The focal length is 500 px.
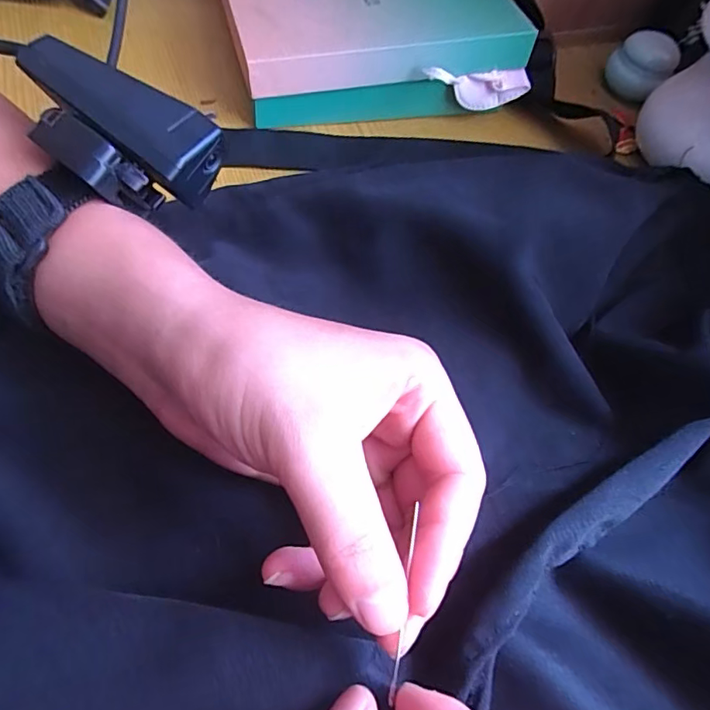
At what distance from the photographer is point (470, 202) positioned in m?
0.254

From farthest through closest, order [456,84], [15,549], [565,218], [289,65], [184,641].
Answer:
[456,84], [289,65], [565,218], [15,549], [184,641]

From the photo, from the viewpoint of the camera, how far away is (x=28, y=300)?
18.4 centimetres

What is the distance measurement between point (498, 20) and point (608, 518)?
0.923 ft

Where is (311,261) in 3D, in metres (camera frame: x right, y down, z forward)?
(-0.022, -0.048, 0.258)

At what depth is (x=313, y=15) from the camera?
0.950 ft

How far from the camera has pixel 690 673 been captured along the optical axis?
18.4 cm

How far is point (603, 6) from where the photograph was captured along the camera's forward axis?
1.198 feet

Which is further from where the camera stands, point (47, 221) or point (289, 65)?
point (289, 65)

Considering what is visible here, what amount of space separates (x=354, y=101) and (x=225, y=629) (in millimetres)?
284

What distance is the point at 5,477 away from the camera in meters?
0.196

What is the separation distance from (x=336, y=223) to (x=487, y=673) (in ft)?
0.662

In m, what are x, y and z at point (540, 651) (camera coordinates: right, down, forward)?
(0.066, 0.105, 0.176)

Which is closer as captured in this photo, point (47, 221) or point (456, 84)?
point (47, 221)

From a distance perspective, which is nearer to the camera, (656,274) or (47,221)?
(47,221)

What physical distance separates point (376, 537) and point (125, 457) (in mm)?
118

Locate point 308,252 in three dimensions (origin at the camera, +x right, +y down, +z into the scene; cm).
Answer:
(-2.4, -5.3, 25.7)

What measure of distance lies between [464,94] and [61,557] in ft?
1.063

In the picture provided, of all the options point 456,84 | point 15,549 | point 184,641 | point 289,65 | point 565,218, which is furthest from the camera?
point 456,84

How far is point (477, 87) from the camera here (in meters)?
0.313

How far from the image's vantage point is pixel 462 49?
0.294 m

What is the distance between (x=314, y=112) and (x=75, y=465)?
0.235 meters

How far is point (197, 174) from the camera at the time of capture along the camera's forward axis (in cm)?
18.7
